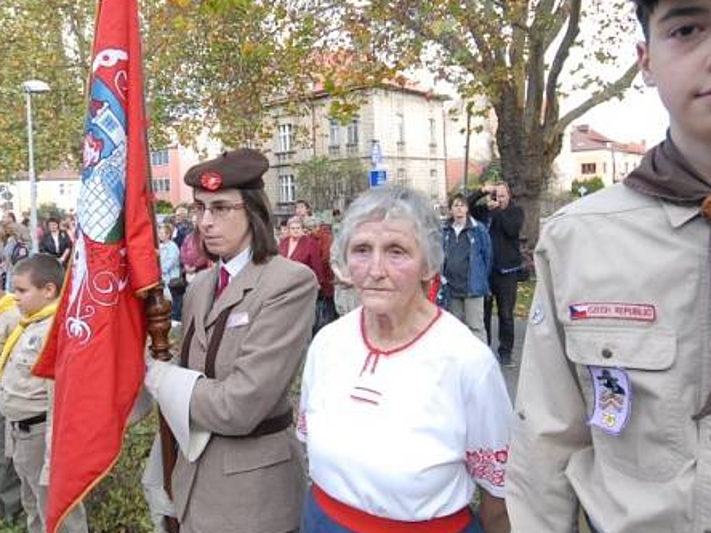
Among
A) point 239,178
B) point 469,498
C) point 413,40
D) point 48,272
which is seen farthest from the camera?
point 413,40

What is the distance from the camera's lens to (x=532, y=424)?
1.47 meters

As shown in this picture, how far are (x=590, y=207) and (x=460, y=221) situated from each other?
6.28 metres

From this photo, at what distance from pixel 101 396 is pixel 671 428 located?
2038 millimetres

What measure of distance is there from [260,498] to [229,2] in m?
5.26

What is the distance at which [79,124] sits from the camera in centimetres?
1582

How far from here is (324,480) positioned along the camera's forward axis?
6.43ft

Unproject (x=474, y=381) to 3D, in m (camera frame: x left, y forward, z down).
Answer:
(-0.35, 1.89, 0.34)

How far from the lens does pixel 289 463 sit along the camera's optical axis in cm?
240

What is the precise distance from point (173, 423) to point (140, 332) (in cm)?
52

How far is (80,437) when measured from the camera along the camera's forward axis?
241 cm

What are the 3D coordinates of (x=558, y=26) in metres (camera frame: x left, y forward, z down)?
(-3.67, 10.85, -4.42)

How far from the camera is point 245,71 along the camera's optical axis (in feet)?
42.0

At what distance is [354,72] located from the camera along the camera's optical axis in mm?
7450

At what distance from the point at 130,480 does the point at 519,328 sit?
7.23 metres

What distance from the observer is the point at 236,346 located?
2.29 meters

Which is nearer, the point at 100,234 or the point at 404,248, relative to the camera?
the point at 404,248

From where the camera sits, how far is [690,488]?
1221 mm

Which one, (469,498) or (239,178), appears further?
(239,178)

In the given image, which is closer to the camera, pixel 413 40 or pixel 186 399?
pixel 186 399

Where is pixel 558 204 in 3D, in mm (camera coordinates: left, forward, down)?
(-9308, 28600, -3028)

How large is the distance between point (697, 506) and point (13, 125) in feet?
59.0

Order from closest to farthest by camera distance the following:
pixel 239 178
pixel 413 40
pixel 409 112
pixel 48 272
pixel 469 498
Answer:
pixel 469 498 → pixel 239 178 → pixel 48 272 → pixel 413 40 → pixel 409 112
